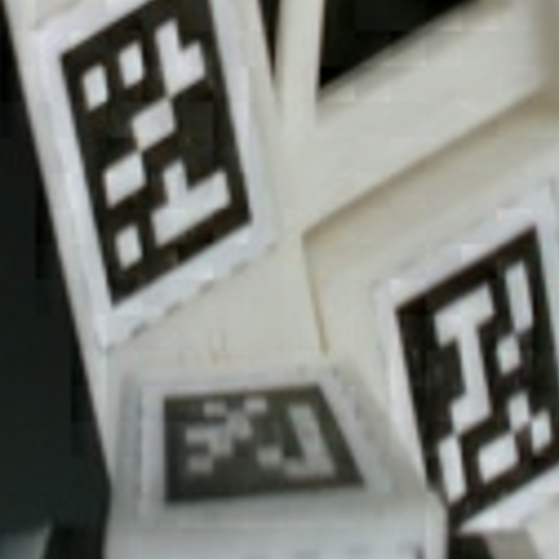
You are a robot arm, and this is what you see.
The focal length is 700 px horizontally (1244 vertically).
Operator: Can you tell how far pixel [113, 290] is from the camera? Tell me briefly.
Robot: Its depth is about 3.7 in.
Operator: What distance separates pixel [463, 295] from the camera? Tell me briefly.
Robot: The depth is 4.0 in.
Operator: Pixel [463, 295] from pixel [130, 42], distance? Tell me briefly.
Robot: 2.0 in
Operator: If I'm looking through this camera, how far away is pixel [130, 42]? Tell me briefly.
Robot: I'd estimate 3.6 in.
